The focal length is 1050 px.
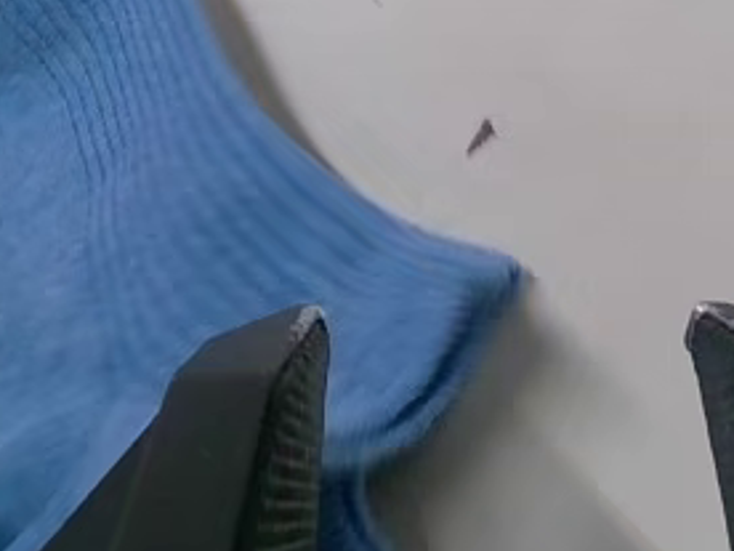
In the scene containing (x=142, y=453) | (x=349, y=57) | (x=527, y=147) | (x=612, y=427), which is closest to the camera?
(x=142, y=453)

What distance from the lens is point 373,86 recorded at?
183mm

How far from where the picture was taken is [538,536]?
128mm

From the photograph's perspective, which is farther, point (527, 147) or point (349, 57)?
point (349, 57)

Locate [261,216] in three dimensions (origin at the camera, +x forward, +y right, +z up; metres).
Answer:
(0.165, -0.016, 0.009)

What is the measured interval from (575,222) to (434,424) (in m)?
0.036

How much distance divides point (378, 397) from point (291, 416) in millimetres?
57

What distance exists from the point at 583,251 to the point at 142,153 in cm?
8.4

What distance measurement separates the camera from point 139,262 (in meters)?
0.173

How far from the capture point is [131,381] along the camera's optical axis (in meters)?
0.153

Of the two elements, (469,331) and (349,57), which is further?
(349,57)

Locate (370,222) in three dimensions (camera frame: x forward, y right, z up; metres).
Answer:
(0.157, 0.001, 0.008)

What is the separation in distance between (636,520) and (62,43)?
0.158 metres

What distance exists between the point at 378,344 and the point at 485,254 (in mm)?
20

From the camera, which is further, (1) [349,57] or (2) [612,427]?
(1) [349,57]

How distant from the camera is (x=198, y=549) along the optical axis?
64 mm

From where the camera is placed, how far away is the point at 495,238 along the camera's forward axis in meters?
0.154

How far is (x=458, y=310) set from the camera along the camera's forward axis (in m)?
0.140

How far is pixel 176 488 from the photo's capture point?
69mm

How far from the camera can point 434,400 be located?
0.138 meters

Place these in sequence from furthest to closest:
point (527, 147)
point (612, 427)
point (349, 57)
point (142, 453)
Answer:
point (349, 57) > point (527, 147) > point (612, 427) > point (142, 453)

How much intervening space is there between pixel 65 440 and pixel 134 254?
37mm

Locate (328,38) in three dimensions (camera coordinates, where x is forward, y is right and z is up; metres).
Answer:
(0.195, -0.007, 0.044)
